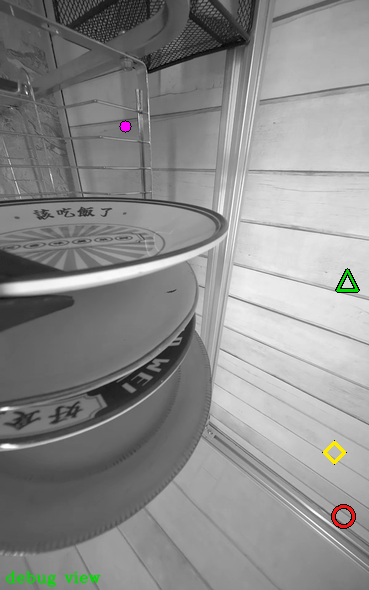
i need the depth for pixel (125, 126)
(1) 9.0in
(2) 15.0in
2

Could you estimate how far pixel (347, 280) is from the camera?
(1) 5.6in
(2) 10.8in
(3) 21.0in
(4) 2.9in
2

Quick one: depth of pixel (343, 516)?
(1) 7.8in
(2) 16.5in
2

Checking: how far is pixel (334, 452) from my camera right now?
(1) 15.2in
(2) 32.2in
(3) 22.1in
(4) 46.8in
1

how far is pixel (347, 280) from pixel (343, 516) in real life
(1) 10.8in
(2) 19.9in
2

